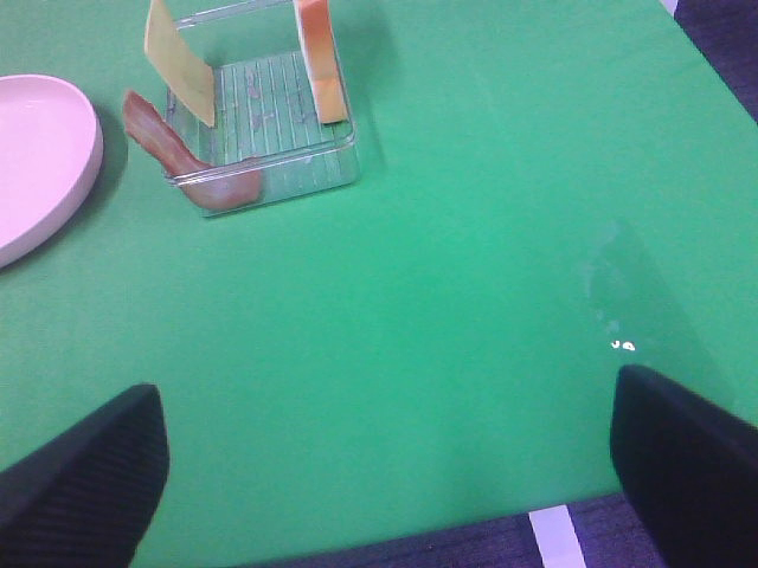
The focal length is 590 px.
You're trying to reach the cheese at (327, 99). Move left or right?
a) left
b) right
a
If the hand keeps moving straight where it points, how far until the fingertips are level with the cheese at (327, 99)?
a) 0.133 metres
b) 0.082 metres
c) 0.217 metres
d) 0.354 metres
d
